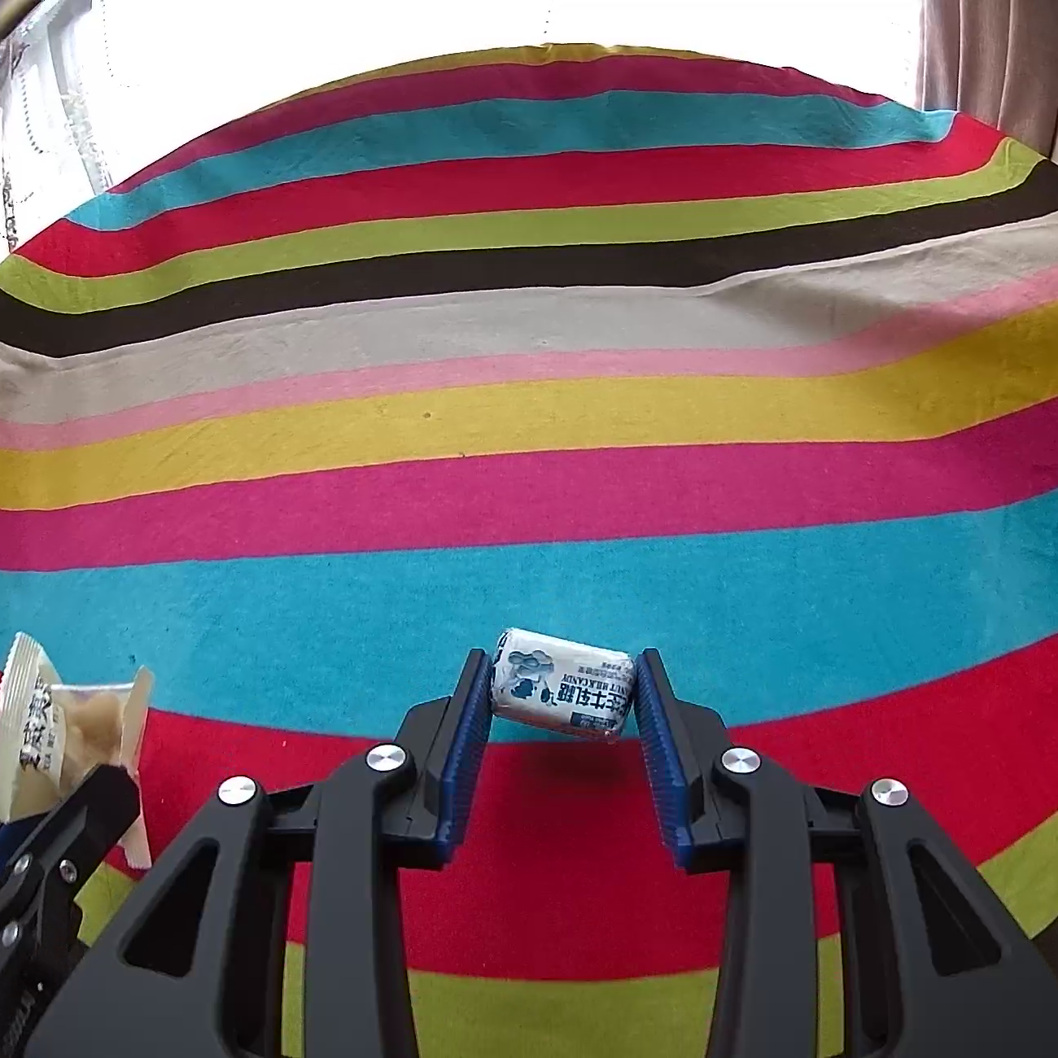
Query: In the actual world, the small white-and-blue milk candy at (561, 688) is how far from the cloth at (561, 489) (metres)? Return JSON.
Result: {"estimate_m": 0.085}
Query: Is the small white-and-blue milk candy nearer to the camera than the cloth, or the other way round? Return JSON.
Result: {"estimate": "small white-and-blue milk candy"}
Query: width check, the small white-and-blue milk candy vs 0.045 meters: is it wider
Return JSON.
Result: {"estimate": false}
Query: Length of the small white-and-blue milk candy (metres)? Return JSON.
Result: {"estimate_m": 0.032}
